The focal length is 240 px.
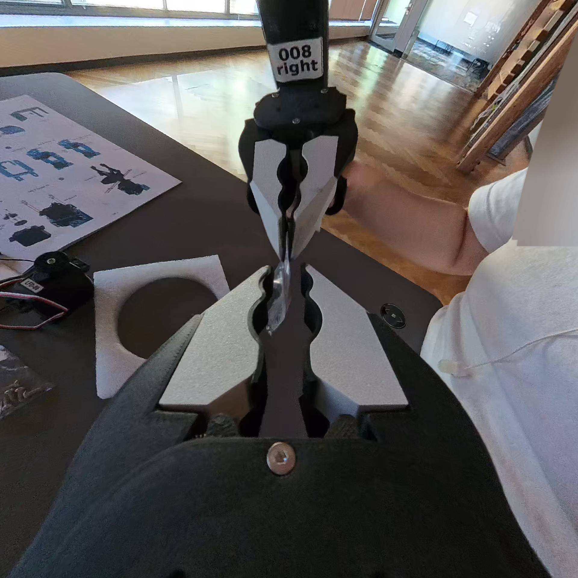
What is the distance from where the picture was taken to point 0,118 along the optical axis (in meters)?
0.329

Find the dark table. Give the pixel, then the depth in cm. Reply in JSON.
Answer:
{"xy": [203, 219], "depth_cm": 31.8}

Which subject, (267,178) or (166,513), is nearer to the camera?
(166,513)

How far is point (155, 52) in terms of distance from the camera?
2.997m

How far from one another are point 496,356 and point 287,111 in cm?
26.8

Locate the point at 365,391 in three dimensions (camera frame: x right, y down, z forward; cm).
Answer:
(2.1, 2.8, 6.7)

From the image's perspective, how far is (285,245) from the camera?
15.7 cm

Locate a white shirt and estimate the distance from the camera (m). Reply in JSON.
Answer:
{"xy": [516, 375], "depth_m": 0.189}

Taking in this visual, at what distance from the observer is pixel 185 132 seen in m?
2.337

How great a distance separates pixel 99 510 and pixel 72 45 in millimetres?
3907

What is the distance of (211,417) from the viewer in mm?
63

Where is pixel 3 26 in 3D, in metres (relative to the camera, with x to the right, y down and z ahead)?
(-2.258, -2.077, 1.918)

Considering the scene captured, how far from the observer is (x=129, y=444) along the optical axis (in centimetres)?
5.6

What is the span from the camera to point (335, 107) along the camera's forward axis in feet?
0.615

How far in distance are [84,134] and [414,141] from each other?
4.576 meters

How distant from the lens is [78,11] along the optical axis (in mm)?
2456

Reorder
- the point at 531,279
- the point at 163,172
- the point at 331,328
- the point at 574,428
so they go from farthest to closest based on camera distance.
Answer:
1. the point at 163,172
2. the point at 531,279
3. the point at 574,428
4. the point at 331,328

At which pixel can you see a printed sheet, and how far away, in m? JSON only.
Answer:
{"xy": [62, 172], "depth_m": 0.303}

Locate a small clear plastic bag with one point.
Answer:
(280, 300)

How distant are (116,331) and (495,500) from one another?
0.249 m

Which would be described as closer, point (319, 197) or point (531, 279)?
point (319, 197)
